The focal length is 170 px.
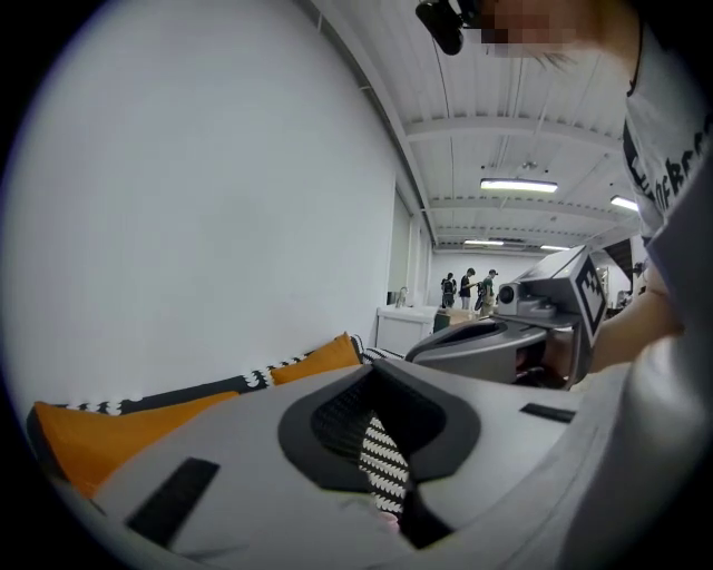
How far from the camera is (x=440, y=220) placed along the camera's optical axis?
3846 millimetres

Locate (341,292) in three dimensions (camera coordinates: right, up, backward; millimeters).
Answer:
(-141, -47, -1042)

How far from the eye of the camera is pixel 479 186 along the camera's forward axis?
2.378 m

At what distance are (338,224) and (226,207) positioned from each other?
2.044 feet

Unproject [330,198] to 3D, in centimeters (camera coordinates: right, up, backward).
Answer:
(-19.3, 49.6, -88.7)

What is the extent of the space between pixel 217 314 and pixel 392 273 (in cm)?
223.2

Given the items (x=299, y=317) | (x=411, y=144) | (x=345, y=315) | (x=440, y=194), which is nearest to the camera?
(x=299, y=317)

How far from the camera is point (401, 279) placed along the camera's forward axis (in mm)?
2843

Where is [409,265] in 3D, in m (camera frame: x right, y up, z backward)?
(0.846, 0.360, -3.029)

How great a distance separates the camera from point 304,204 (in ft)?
2.415

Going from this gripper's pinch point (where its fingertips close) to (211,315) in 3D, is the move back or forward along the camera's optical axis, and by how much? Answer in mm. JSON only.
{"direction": "forward", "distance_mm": 320}

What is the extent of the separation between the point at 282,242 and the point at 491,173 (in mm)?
3148

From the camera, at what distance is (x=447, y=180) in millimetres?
2486

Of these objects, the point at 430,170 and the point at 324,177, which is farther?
the point at 430,170

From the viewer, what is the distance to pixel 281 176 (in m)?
0.602

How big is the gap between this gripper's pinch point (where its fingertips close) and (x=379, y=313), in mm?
1393

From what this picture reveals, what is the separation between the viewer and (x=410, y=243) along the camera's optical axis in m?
3.052

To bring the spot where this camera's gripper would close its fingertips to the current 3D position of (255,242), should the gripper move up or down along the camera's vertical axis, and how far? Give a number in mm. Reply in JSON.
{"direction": "up", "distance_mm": 215}

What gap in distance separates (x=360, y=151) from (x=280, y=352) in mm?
1461

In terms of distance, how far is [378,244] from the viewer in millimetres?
1464

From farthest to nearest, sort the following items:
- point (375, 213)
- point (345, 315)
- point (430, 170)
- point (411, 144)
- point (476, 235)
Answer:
1. point (476, 235)
2. point (430, 170)
3. point (411, 144)
4. point (375, 213)
5. point (345, 315)

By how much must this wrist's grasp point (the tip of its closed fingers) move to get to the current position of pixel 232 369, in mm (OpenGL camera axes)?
(-487, -254, -367)

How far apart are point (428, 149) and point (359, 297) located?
2.302 metres

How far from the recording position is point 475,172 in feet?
6.810

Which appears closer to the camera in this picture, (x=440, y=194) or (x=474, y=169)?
(x=474, y=169)

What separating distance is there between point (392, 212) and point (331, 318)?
1.377 m

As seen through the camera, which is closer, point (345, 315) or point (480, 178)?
point (345, 315)
